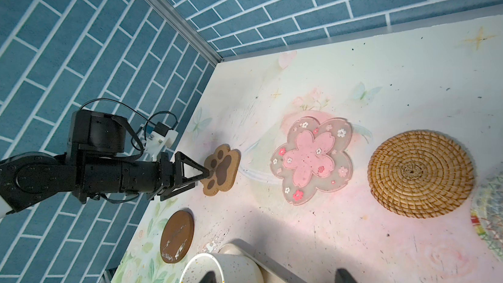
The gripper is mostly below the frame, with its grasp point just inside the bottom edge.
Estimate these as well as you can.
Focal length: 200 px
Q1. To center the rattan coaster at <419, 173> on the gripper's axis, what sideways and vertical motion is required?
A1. 185 mm right, 39 mm down.

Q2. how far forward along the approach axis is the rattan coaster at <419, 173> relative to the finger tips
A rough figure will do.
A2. 162 mm.

